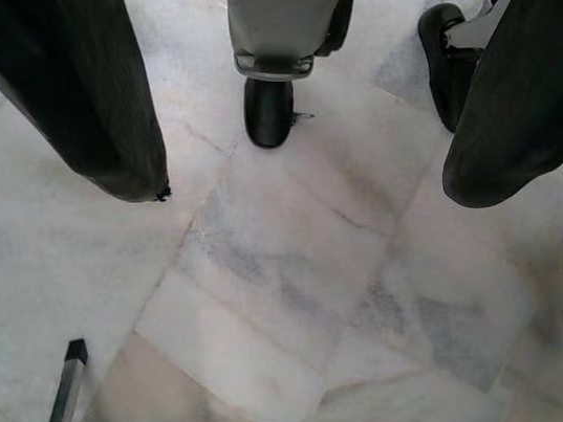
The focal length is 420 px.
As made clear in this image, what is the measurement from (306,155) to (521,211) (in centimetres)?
33.1

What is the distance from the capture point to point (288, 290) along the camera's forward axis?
602 mm

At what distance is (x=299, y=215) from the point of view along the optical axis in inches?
23.68

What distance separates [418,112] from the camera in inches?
23.64

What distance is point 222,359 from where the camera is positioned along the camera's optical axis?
59.8 centimetres

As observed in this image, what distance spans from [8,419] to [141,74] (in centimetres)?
69.7

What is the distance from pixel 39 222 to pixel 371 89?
1.648 feet

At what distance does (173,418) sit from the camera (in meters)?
0.594

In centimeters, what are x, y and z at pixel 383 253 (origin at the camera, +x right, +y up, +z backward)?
(14.9, -6.3, -60.6)

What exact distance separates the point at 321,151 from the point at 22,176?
1.365 ft

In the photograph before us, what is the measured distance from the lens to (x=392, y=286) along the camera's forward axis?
60.7cm

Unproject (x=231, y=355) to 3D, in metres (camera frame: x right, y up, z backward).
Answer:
(-0.073, -0.210, -0.599)

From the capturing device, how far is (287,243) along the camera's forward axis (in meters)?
0.602

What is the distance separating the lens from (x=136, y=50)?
8.2 cm

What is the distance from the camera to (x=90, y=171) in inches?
3.03

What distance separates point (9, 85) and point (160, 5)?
596 millimetres

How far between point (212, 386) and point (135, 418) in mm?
118

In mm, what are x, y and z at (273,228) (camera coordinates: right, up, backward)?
(-12, -26, -601)
